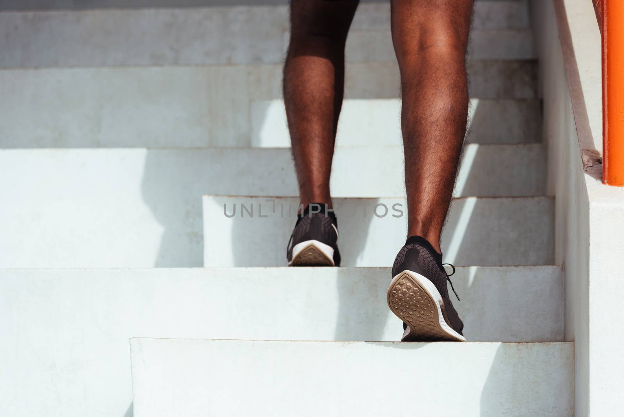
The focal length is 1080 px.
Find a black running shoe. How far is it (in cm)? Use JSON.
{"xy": [422, 294], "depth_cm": 156.4}
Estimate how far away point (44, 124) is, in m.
2.78
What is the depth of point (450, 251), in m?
2.04
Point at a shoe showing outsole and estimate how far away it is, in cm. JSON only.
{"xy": [420, 309], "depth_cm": 158.0}
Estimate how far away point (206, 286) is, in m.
1.83
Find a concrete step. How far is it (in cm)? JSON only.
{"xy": [380, 230], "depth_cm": 206.4}
